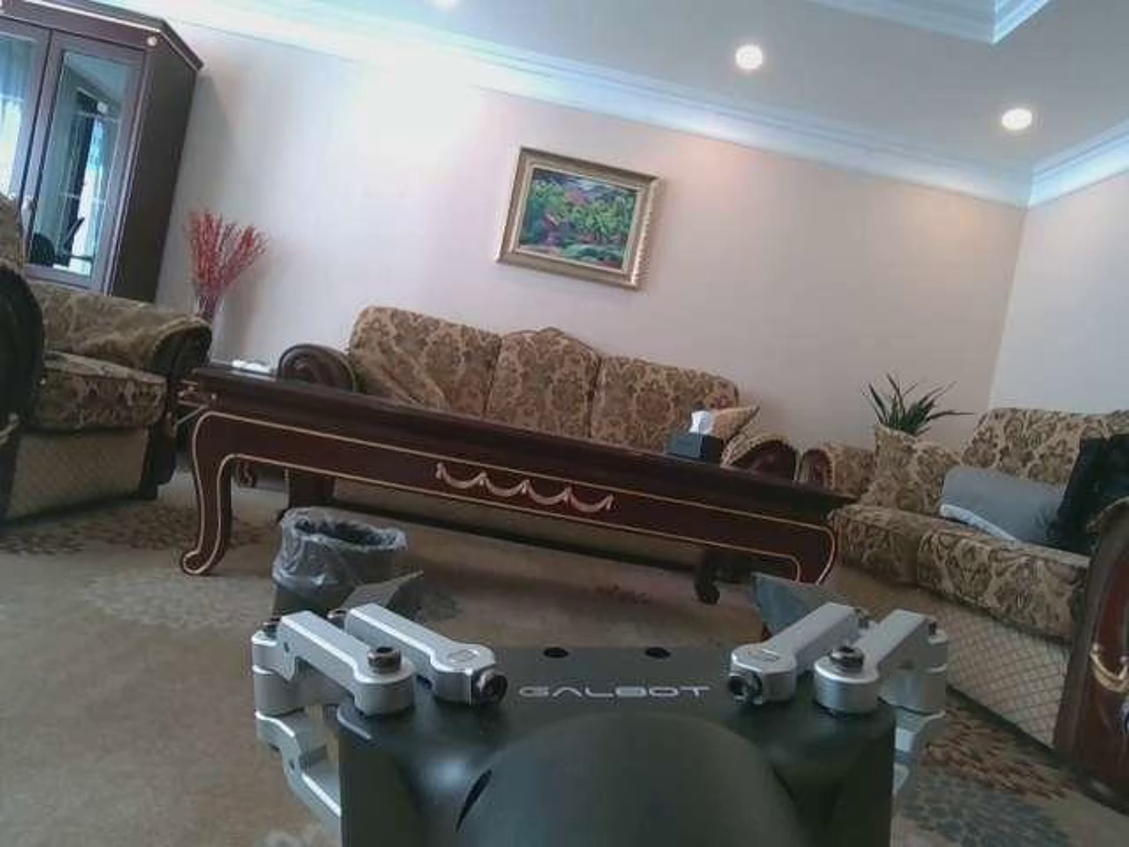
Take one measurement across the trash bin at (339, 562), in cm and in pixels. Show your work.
True span ≈ 23.3 cm
Edge pixels: (274, 562), (403, 562)
Span in pixels = 403 − 274 = 129 px
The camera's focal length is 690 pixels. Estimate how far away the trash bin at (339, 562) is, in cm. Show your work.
Distance = focal length × true span ÷ span in pixels = 690 × 23.3 ÷ 129 = 124.6 cm
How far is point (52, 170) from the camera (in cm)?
339.3
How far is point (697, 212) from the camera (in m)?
3.91
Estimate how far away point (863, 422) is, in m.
3.92
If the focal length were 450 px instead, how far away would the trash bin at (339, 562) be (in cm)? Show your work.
Distance = focal length × true span ÷ span in pixels = 450 × 23.3 ÷ 129 = 81.3 cm
